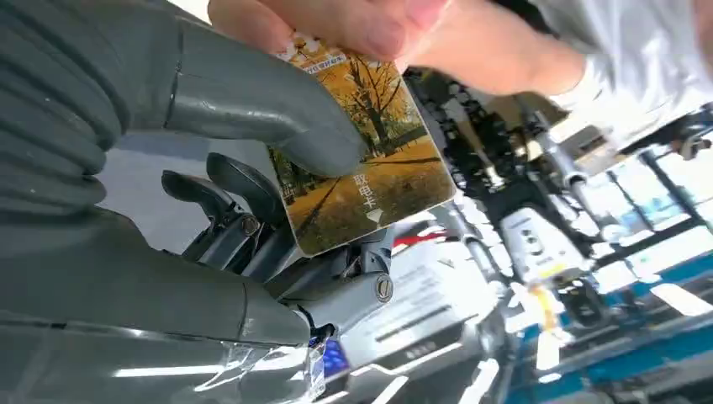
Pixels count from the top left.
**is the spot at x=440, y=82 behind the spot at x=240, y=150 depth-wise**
Yes

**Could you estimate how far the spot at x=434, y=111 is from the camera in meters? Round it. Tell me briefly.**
That's 2.2 meters.

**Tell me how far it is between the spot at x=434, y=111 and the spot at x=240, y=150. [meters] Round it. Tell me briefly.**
Somewhere around 1.3 meters.

